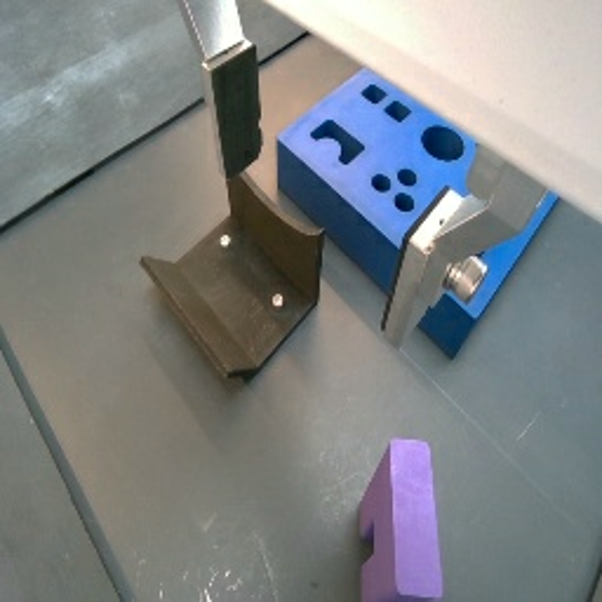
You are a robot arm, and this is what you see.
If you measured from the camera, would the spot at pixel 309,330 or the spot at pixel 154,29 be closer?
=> The spot at pixel 309,330.
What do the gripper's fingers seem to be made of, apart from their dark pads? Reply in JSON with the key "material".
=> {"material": "metal"}
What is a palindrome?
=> A palindrome is a word or phrase that reads the same forwards and backwards.
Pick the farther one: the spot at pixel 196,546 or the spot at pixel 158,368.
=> The spot at pixel 158,368.
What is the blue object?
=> A block with shaped holes
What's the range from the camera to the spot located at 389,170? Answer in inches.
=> 13.8 inches.
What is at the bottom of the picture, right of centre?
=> It is a purple block with a notch in its side.
